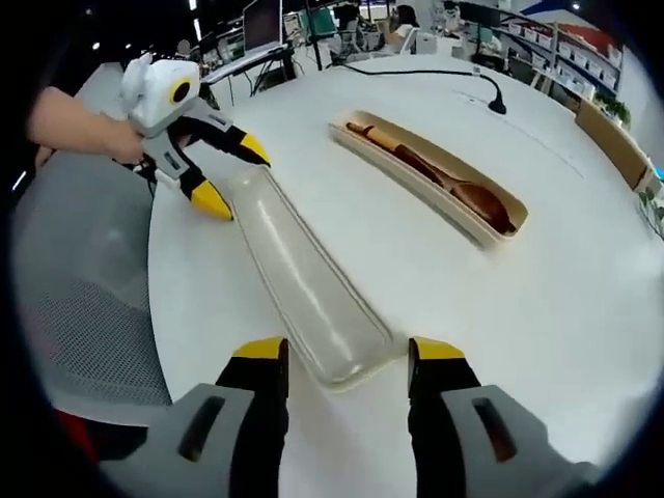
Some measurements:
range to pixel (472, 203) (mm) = 149
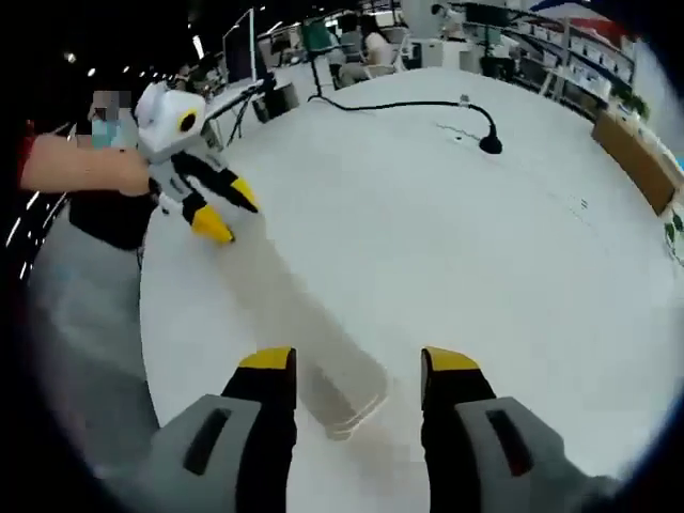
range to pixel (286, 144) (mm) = 456
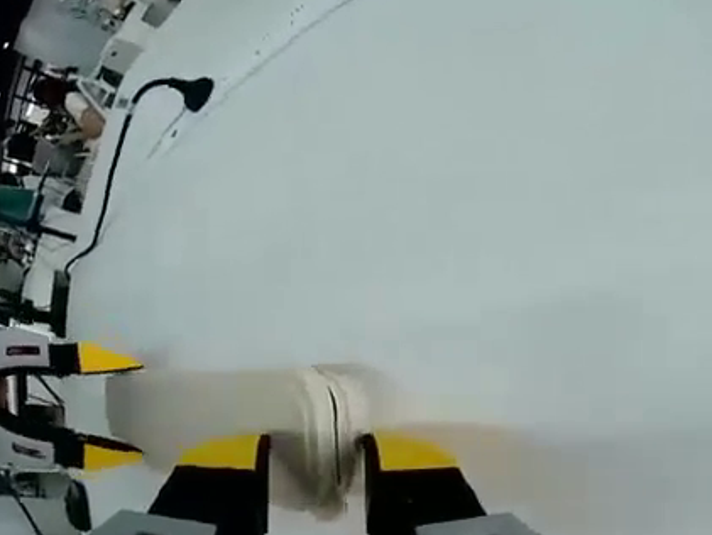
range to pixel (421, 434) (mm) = 124
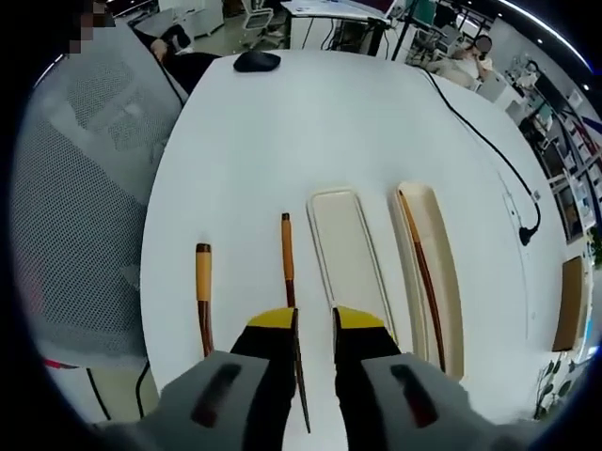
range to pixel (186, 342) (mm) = 138
